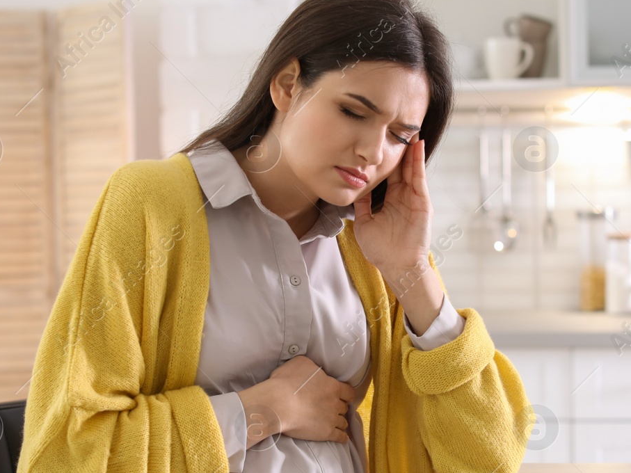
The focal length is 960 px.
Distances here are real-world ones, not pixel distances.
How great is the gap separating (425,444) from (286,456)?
196mm

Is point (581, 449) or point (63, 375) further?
point (581, 449)

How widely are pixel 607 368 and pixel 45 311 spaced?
1.65 m

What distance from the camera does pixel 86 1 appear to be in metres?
3.11

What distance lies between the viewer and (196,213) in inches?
44.8

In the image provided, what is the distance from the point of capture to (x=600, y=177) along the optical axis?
2958mm

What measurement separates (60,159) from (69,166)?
0.05 m

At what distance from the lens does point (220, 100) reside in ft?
9.27

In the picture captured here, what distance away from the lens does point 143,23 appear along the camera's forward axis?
308 cm

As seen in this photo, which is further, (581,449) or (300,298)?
(581,449)

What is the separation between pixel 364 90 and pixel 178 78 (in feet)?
5.94

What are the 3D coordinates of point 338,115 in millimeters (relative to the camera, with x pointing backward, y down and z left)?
(-1138, -141, -28)

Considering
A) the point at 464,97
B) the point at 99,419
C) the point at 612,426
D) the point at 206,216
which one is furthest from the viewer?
the point at 464,97

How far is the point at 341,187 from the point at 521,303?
196 centimetres

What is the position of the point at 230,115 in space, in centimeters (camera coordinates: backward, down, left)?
(-130, -16, 11)

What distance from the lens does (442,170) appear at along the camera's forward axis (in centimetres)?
298

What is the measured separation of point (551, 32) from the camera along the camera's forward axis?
2838 mm

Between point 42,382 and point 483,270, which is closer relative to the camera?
point 42,382

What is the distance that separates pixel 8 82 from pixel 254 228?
1.98 meters

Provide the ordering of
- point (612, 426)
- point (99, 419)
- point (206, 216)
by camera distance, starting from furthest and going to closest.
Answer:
point (612, 426) → point (206, 216) → point (99, 419)

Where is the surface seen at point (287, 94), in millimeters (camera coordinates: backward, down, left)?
(-1203, -174, 33)

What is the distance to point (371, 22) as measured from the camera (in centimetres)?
115

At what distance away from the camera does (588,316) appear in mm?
2806
